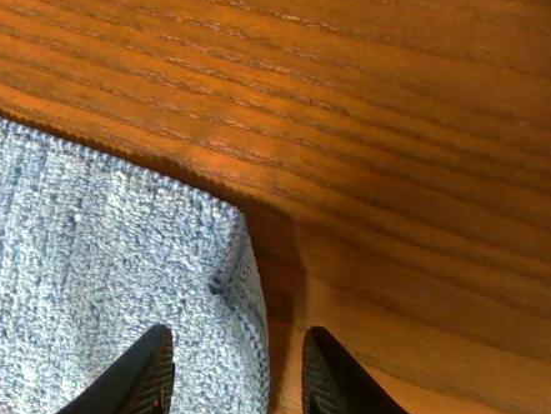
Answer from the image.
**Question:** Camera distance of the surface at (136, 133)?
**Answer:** 4.5 in.

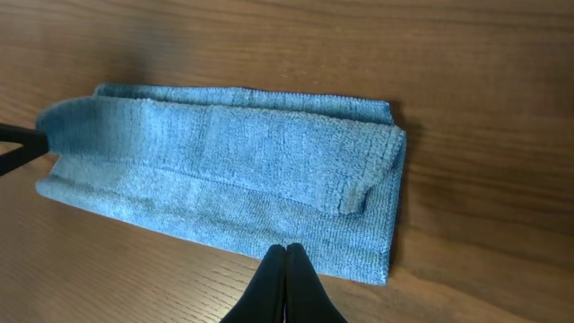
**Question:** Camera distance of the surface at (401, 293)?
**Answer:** 6.7 in.

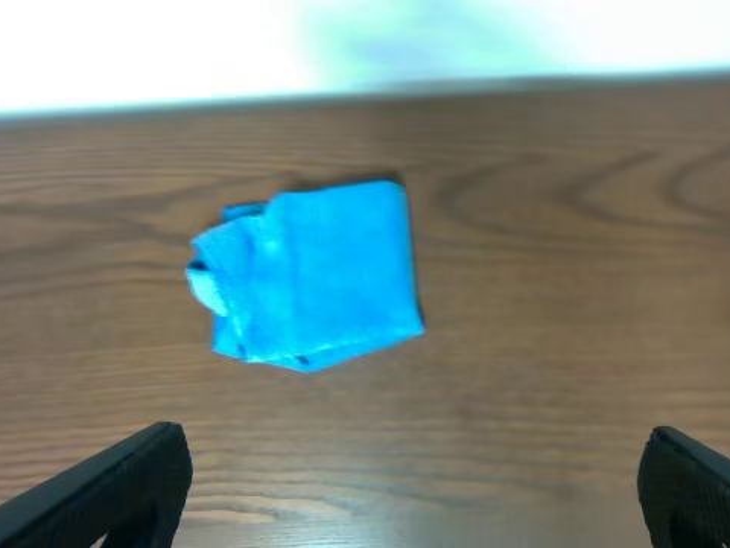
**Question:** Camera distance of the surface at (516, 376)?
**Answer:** 15.6 in.

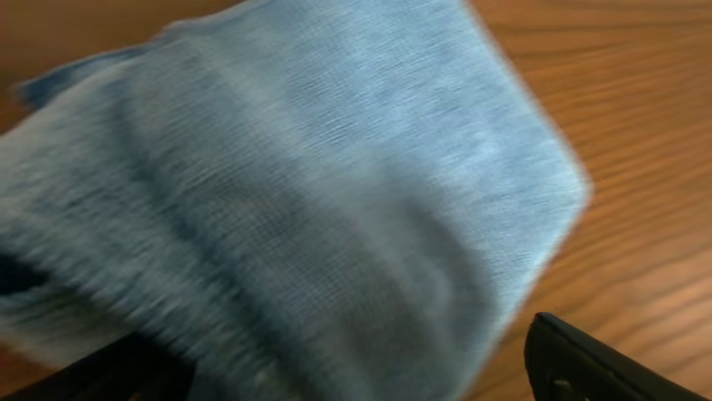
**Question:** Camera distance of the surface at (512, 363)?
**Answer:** 5.7 in.

